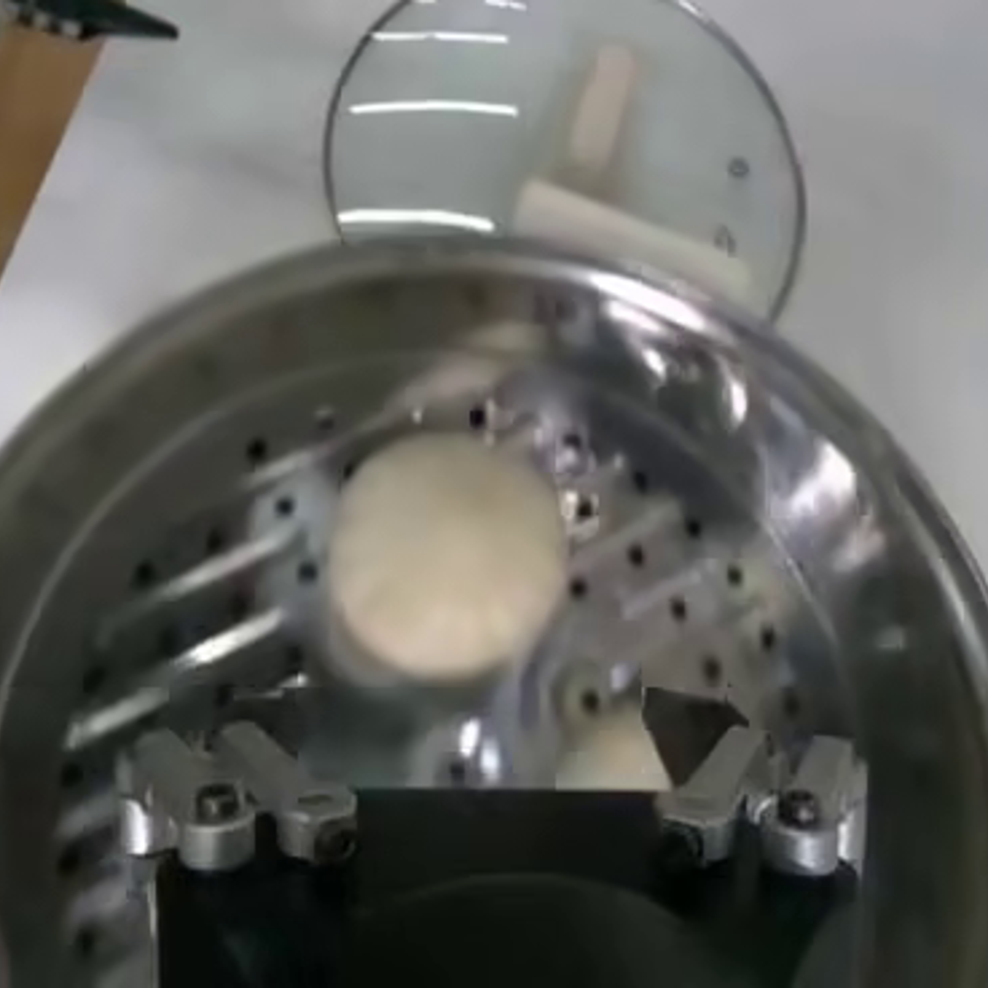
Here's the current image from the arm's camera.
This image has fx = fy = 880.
[INFO] object width the free bun: 7.3 cm
